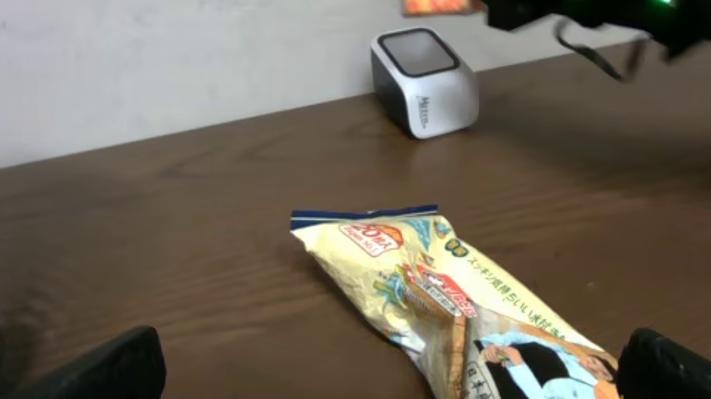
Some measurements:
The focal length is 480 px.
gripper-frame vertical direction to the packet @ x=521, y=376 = down
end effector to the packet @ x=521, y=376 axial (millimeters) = 76
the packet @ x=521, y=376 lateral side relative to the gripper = right
